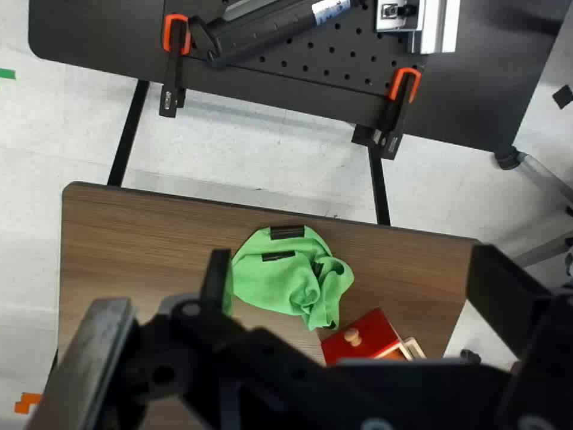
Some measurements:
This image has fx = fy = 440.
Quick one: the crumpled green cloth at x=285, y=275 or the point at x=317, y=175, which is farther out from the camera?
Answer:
The point at x=317, y=175.
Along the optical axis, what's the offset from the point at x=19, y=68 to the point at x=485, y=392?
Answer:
-42.5in.
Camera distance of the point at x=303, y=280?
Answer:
25.1in.
